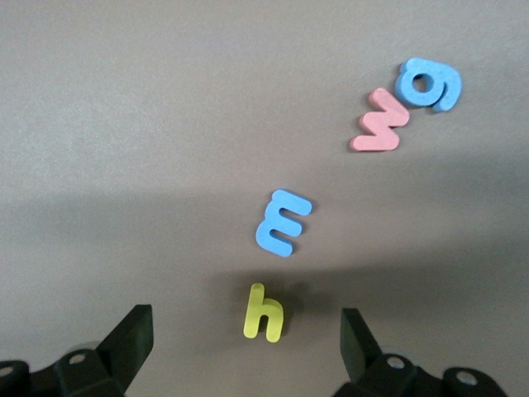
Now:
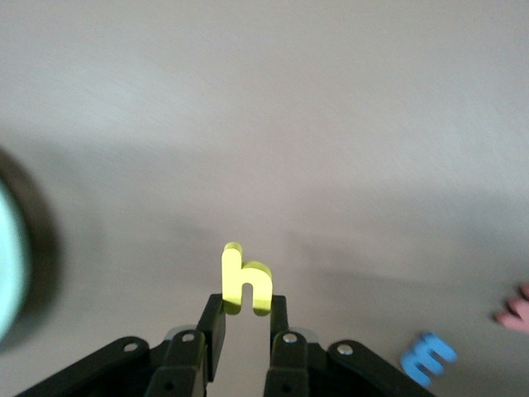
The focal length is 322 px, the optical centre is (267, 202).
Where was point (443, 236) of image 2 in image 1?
[252, 59]
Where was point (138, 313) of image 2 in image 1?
out of view
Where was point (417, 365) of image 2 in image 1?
[275, 235]
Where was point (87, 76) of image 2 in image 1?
out of view
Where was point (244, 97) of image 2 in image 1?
out of view
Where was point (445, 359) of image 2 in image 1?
[309, 219]
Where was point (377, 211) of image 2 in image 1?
[162, 51]
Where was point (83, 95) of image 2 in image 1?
out of view
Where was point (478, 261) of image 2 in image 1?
[306, 79]
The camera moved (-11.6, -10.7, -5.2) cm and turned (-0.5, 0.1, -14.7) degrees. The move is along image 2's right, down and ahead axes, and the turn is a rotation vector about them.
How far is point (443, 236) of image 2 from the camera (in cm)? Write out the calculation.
In image 1: (252, 59)
Lens distortion: small
Corrected for the turn = (252, 59) rotated by (0.5, -0.1, 14.7) degrees = (289, 56)
Parallax in y = 56 - 236 = -180 px
Pixels from centre = 56 - 202 = -146 px
Depth = (focal length * move down - pixels from centre * move ahead) / parallax = (322 * (-10.7) - (-146) * (-5.2)) / (-180) = (-3445.4 - 759.2) / (-180) = -4204.6 / (-180) = 23.4 cm
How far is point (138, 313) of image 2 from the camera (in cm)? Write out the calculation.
In image 1: out of view, so can't triangulate
Estimated depth ~ 25.9 cm
